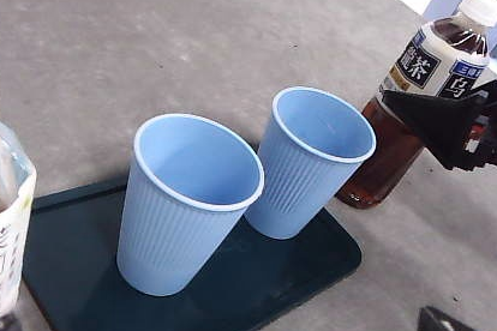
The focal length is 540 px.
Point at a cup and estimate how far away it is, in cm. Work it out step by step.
Pixel: (297, 163)
Edges: (265, 132), (333, 194)
Span in pixels = √((333 − 265)² + (194 − 132)²) = 92 px
True span ≈ 7.1 cm
Distance = focal length × true span / span in pixels = 540 × 7.1 / 92 = 41.7 cm
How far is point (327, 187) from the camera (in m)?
0.41
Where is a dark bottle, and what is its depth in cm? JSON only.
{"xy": [443, 61], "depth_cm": 41.1}
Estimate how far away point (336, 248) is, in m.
0.48
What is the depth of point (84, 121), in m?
0.49
